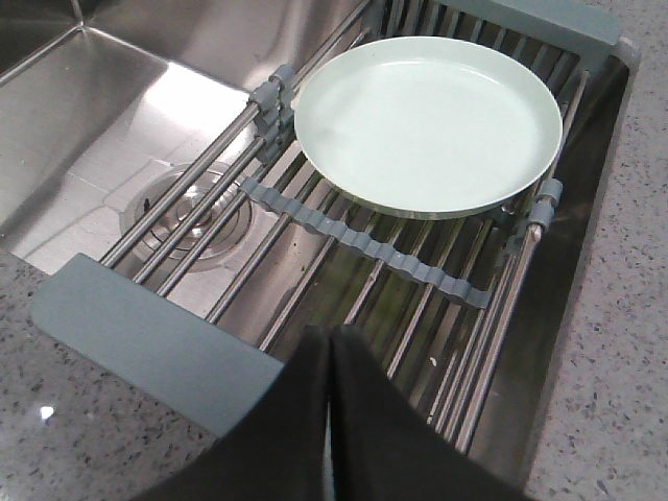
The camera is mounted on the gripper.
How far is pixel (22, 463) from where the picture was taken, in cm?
20.0cm
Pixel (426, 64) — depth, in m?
0.389m
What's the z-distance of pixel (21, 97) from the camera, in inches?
21.4in
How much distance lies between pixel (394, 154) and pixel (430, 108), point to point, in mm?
48mm
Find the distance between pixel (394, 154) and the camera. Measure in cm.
35.2cm
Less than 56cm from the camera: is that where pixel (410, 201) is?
yes
